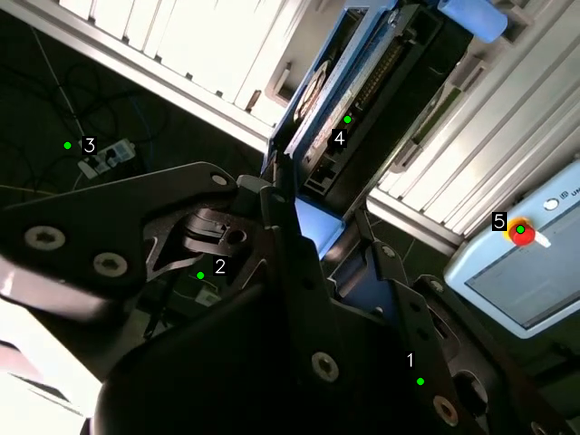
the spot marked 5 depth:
46 cm.
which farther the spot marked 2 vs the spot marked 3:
The spot marked 2.
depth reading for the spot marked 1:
7 cm.
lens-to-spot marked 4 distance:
13 cm.
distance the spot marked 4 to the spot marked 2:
159 cm.
